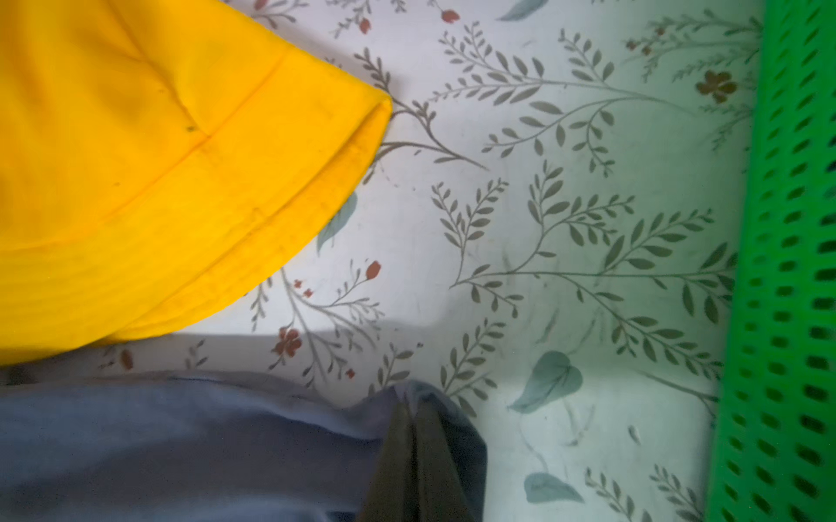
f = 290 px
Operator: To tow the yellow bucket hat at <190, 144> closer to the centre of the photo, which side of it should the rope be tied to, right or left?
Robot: right
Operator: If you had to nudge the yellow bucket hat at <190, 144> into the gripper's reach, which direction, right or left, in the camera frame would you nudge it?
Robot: right
